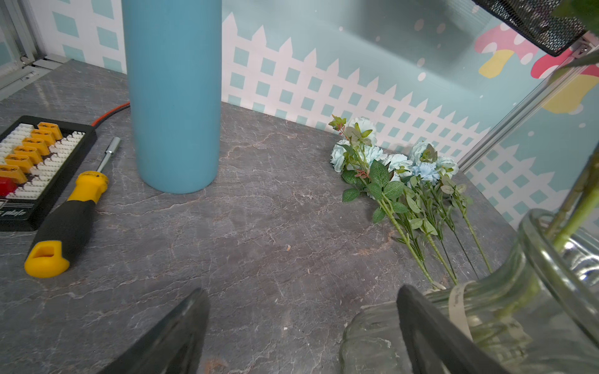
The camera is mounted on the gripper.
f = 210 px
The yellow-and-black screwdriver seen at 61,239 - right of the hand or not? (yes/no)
No.
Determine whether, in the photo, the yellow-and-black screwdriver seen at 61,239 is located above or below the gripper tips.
Above.
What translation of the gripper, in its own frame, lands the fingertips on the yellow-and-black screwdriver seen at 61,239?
8.2 inches to the left / 1.4 inches down / 3.1 inches forward.
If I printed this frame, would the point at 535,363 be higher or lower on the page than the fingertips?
Lower.
